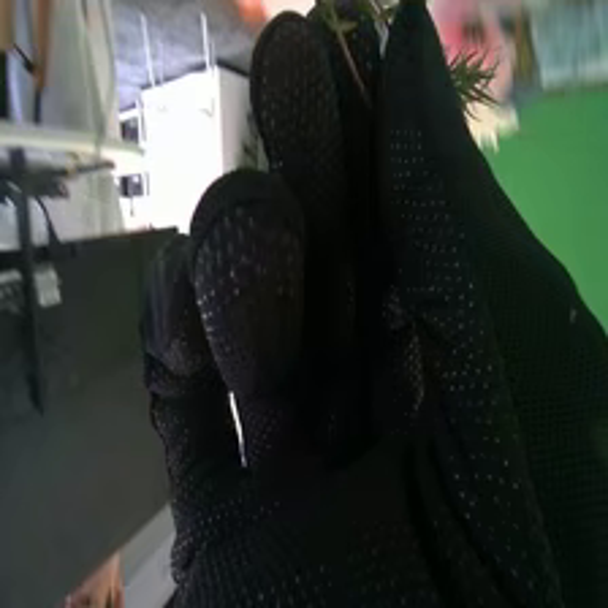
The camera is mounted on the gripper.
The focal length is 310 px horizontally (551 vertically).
what depth is the surface at (137, 280) at
1) 138.1 centimetres
2) 635.8 centimetres
3) 64.4 centimetres
4) 296.4 centimetres
3
